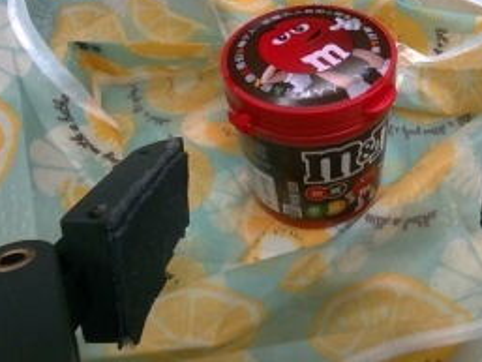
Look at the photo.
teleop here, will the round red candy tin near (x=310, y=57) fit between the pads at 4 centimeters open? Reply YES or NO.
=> NO
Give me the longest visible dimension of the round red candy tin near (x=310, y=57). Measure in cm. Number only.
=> 9.3
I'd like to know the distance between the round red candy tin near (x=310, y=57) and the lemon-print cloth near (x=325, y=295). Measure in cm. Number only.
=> 8.1
